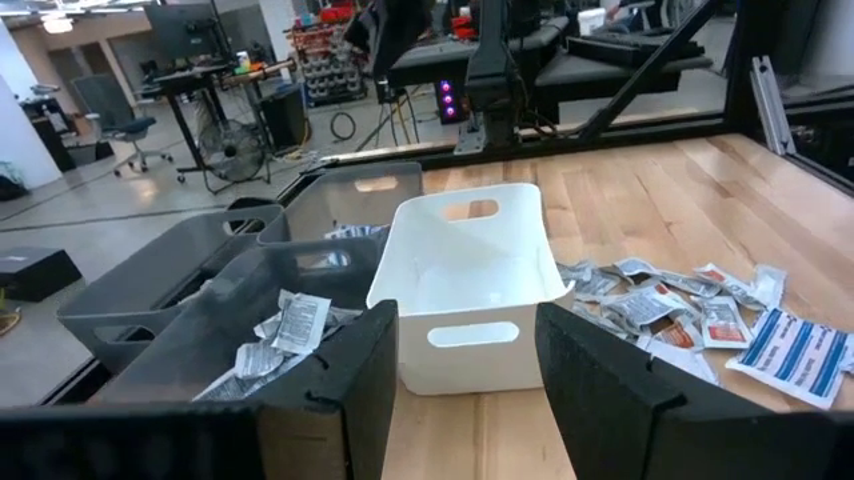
(1) Given the gripper's current pointing direction, how far ahead of the fingertips is the blue-striped packet seen at x=795, y=358? Use cm. Leave out the unit.
Solution: 14.7
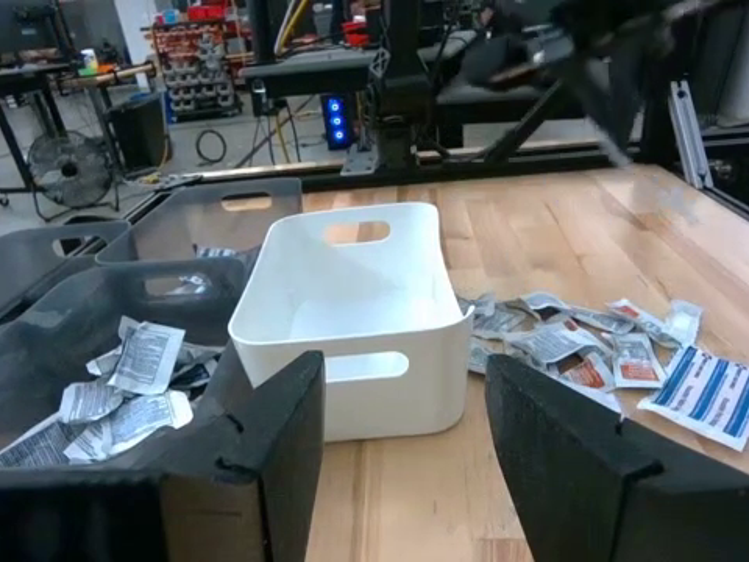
(2) Given the gripper's current pointing direction, how far ahead of the fingertips is the blue-striped packet? Use cm. Leave out the unit.
Solution: 17.3
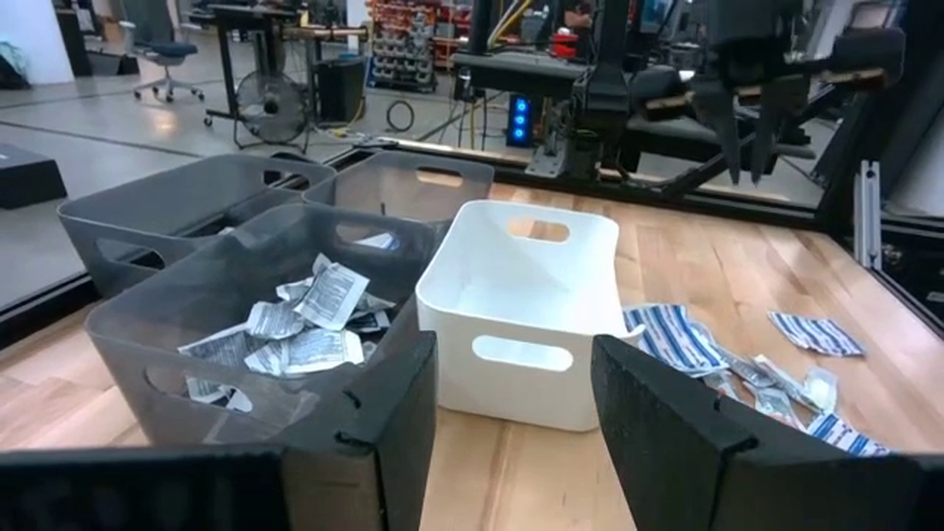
(3) Given the gripper's current pointing direction, how far ahead of the fingertips is the grey bin seen at x=129, y=235? Use cm. Leave out the unit.
Solution: 21.7
